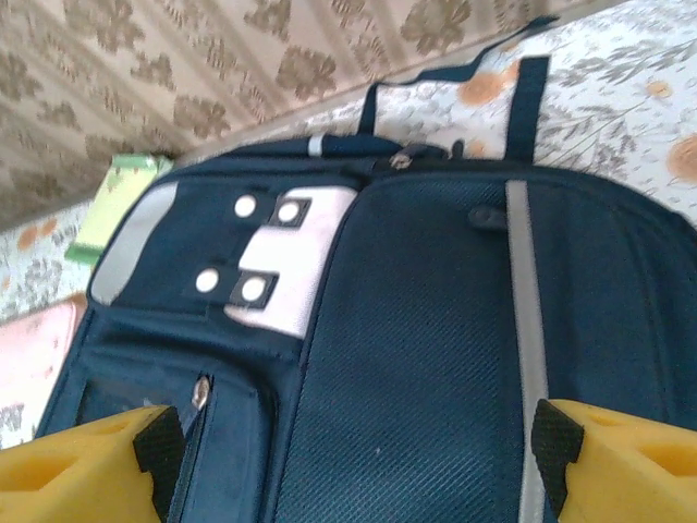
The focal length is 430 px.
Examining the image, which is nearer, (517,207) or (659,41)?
(517,207)

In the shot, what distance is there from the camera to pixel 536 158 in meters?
0.34

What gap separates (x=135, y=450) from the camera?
7.5cm

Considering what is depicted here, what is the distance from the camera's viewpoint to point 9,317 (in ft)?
1.73

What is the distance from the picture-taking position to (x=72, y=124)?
0.50 meters

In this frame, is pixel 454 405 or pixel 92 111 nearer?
pixel 454 405

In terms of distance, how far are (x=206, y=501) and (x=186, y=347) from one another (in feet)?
0.28

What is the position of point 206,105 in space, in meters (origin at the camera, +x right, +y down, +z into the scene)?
(-0.166, -0.178, 0.484)

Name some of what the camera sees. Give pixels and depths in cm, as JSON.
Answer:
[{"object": "student bag", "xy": [436, 361], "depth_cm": 20.1}]

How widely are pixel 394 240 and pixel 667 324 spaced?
133 mm

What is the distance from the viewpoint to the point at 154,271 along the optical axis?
290 millimetres

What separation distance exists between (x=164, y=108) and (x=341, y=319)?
392mm

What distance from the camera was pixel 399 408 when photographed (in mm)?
196

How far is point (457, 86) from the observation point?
1.309 feet

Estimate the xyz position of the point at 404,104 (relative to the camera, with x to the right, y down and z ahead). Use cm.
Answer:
(5.2, -15.4, 41.6)

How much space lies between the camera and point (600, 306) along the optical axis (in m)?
0.19

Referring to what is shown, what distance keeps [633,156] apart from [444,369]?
0.24 m

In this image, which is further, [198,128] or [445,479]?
[198,128]
